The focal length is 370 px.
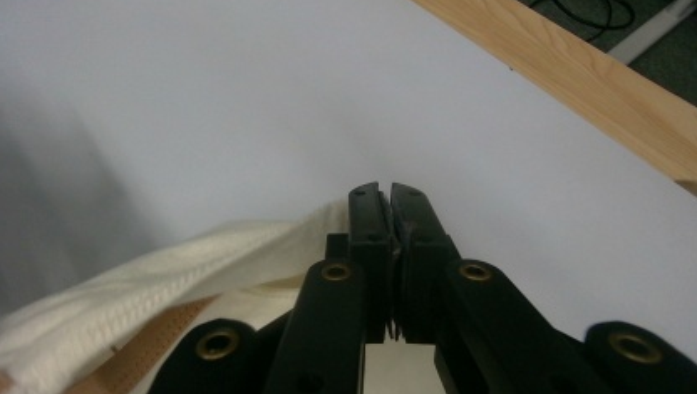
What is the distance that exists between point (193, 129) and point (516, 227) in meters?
0.206

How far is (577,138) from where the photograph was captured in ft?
0.775

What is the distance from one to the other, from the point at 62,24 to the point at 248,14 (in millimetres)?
142

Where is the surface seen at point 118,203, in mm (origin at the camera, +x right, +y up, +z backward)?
(-133, -4, -209)

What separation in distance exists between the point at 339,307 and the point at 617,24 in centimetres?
159.1

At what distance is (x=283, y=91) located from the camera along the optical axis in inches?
9.82

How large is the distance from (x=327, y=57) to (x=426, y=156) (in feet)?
0.351

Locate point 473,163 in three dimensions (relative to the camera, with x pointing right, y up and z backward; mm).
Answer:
(77, 21, -225)

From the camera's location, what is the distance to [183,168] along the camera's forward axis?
220 mm

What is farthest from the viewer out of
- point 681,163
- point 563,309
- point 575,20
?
point 575,20

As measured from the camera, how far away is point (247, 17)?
0.284 m

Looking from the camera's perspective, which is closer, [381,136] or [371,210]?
[371,210]

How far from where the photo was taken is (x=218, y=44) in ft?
0.887

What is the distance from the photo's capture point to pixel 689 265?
199 millimetres

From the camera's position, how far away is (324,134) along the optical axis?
0.233m

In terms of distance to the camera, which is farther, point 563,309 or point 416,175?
point 416,175

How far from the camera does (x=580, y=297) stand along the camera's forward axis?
0.189m

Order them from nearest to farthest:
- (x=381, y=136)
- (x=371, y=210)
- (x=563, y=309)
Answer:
1. (x=371, y=210)
2. (x=563, y=309)
3. (x=381, y=136)

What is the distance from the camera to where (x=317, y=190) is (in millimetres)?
214

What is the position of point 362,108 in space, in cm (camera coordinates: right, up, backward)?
(0.9, 5.9, -24.3)

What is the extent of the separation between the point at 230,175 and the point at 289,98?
68 millimetres

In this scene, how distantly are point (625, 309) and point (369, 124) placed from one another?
0.174 m

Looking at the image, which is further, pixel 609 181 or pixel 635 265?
pixel 609 181
